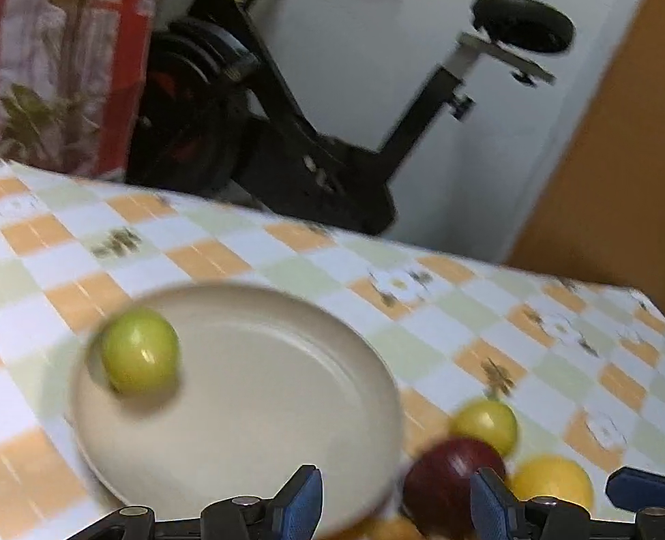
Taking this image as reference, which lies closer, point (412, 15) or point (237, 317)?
point (237, 317)

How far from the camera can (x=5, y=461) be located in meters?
0.21

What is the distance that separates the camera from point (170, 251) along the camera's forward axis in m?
0.41

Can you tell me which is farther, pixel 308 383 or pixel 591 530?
pixel 308 383

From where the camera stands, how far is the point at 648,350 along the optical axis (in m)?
0.50

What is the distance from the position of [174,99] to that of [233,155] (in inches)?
8.04

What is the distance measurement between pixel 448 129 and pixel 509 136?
152 millimetres

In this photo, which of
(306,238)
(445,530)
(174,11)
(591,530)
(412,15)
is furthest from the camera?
(174,11)

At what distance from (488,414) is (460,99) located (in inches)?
31.40

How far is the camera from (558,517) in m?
0.09

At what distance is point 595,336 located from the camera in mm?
488

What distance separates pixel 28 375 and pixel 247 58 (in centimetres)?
93.8

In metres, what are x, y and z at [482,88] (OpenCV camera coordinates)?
(0.350, -0.455, 1.159)

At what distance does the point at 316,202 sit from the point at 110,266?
31.20 inches

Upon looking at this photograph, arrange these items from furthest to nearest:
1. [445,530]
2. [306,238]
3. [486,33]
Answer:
[486,33]
[306,238]
[445,530]

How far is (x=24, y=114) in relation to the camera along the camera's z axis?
0.78 meters

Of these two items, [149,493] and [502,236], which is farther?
[502,236]

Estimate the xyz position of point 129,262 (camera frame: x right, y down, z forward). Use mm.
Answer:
(-159, -10, 381)

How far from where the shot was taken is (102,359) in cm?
25.2

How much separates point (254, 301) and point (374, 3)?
1.08 metres

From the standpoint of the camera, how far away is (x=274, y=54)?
4.299ft

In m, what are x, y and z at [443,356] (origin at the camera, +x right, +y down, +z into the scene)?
(0.086, 0.067, 0.386)

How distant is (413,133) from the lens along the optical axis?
0.99 meters
